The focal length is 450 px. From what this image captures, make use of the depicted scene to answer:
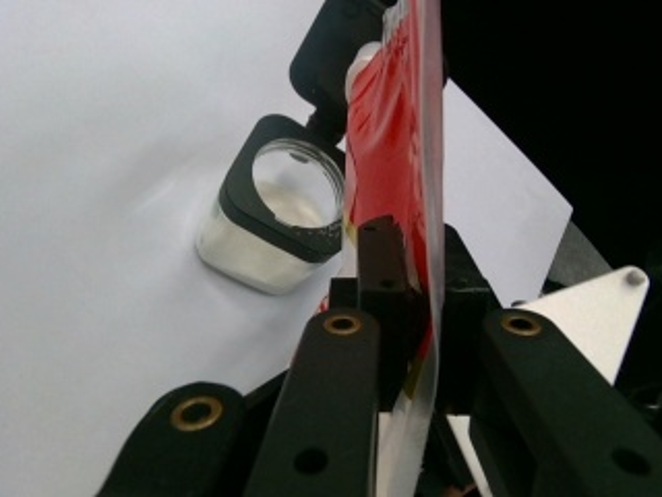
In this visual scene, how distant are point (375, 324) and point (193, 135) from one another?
0.286m

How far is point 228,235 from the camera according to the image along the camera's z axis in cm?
25.2

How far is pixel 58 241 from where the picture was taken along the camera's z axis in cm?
26.0

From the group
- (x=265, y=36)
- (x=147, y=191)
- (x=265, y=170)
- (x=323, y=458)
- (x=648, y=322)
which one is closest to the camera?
(x=323, y=458)

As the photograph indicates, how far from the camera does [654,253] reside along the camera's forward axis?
403 mm

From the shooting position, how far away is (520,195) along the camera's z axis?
1.526 ft

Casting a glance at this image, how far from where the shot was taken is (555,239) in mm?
466

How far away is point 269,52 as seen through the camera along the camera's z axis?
386mm

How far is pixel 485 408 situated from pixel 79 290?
0.803ft

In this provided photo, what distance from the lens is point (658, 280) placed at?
0.393 meters

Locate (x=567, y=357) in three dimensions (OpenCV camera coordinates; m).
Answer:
(0.035, 0.016, 0.064)

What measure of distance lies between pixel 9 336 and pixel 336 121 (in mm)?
206

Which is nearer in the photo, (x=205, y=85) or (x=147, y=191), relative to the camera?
(x=147, y=191)

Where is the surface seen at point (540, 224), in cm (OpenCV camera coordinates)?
(22.3, -2.5, 46.3)

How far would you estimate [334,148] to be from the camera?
10.58 inches

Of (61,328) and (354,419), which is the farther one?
(61,328)

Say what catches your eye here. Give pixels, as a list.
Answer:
- jar [282,214]

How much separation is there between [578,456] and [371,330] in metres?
0.035
